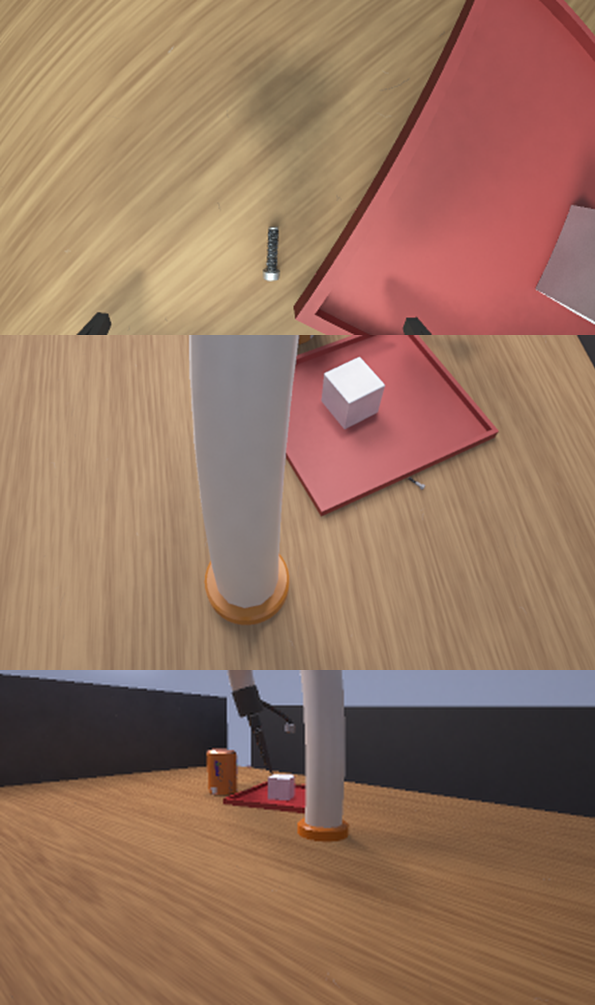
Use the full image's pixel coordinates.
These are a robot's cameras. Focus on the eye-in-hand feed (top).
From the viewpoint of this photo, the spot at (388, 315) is 156 mm away.
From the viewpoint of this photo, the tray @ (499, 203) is 159 mm away.
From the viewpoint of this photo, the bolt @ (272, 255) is 147 mm away.
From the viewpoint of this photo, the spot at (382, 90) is 156 mm away.
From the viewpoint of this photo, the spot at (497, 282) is 161 mm away.
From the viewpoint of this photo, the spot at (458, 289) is 159 mm away.
